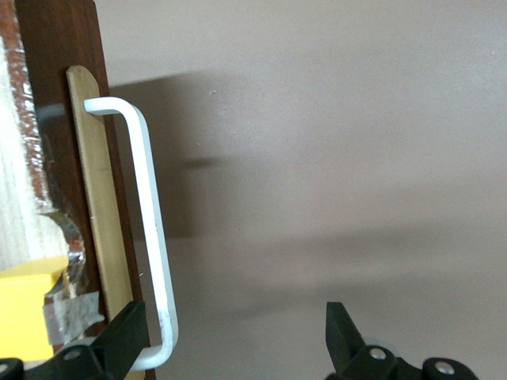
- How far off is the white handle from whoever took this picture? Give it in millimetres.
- I'd say 186 millimeters.
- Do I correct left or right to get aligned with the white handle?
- Left, as far as I can tell.
